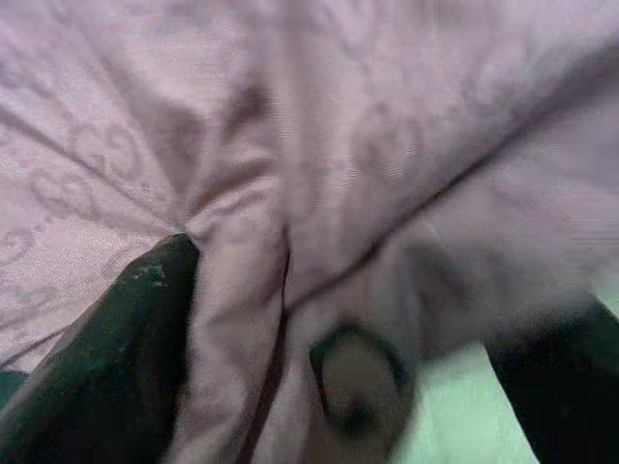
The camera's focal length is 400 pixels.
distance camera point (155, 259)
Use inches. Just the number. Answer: 3
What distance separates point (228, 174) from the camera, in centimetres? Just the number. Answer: 8
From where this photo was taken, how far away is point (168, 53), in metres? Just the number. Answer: 0.07
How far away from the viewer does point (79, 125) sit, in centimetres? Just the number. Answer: 9
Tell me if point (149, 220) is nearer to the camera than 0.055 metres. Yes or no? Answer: No.
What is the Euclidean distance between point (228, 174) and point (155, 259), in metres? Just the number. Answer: 0.02
